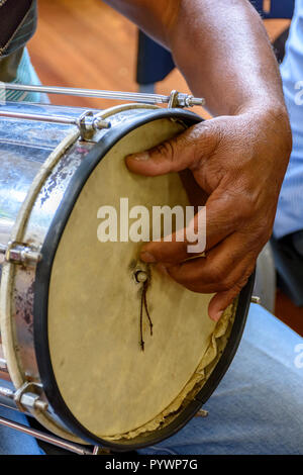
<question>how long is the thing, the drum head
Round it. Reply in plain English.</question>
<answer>At full length, the drum head measures close to 23 cm.</answer>
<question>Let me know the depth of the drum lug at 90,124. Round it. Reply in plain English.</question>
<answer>From the viewpoint of this photo, the drum lug at 90,124 is 61 cm away.</answer>
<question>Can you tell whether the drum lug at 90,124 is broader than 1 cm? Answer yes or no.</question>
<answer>Yes.</answer>
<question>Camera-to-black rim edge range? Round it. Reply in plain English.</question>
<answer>From the viewpoint of this photo, the black rim edge is 57 cm away.</answer>
